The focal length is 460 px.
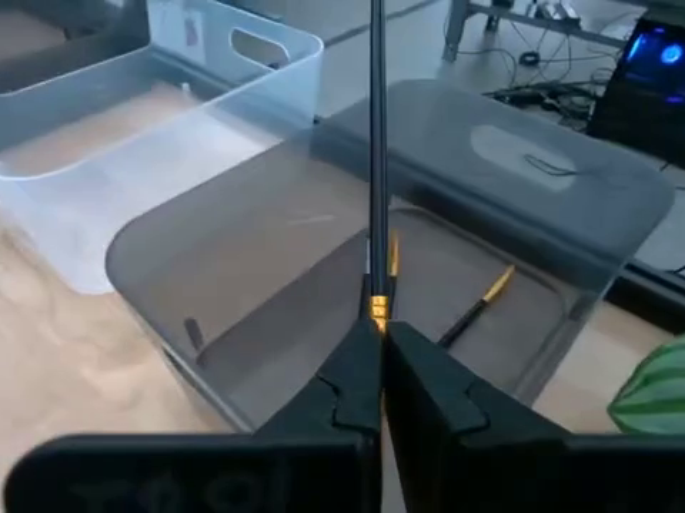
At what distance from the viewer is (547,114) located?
7.647 feet

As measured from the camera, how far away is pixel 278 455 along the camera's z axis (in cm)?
3.5

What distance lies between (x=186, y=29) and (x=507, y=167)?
261mm

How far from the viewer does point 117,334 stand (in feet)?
0.76

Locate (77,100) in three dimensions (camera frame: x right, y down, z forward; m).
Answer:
(-0.198, -0.117, 0.340)

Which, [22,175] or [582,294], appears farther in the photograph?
[22,175]

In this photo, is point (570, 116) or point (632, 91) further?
point (570, 116)

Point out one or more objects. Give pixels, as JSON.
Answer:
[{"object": "thin brush", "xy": [377, 158]}]

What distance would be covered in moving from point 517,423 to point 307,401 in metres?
0.03

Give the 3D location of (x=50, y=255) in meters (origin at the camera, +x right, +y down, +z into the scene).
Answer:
(-0.141, 0.000, 0.220)

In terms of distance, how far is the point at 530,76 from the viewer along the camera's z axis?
262.0 cm

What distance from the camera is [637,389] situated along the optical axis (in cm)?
16.4

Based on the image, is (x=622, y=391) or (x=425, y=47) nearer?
(x=622, y=391)

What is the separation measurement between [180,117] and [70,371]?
5.16 inches

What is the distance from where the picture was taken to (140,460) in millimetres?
35

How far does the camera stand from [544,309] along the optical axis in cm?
22.2

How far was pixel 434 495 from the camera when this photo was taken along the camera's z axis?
6.8cm

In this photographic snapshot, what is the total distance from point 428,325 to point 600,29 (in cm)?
283.7
